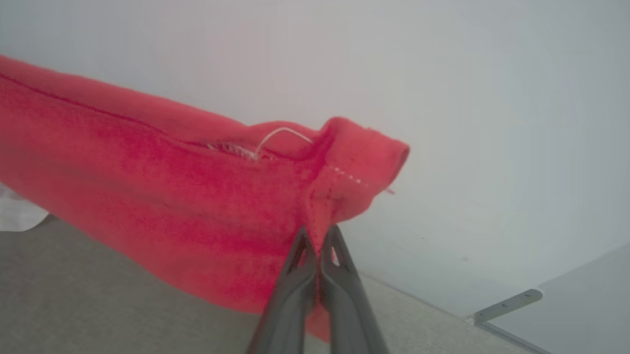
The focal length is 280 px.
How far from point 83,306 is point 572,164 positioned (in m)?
0.43

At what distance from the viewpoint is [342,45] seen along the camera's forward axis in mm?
244

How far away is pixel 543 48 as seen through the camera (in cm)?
20.9

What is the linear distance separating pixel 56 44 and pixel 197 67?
18.0 cm

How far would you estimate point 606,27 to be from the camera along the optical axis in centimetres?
19.3

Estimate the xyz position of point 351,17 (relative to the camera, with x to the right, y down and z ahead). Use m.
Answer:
(0.030, -0.130, 0.227)

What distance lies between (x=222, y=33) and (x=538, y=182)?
0.35 metres

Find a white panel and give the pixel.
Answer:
[598, 306]

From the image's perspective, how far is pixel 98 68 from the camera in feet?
1.04

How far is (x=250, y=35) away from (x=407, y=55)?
142 millimetres

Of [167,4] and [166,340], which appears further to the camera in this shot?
[167,4]

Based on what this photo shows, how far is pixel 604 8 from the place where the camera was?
190mm

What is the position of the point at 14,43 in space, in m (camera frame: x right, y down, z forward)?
(-0.367, -0.164, 0.319)

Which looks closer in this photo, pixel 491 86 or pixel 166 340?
pixel 166 340

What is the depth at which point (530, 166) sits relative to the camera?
27.8cm

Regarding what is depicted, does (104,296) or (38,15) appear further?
(38,15)

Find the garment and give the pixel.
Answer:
[150,195]

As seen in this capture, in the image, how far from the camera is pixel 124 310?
18.8cm

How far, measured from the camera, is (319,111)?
11.51 inches
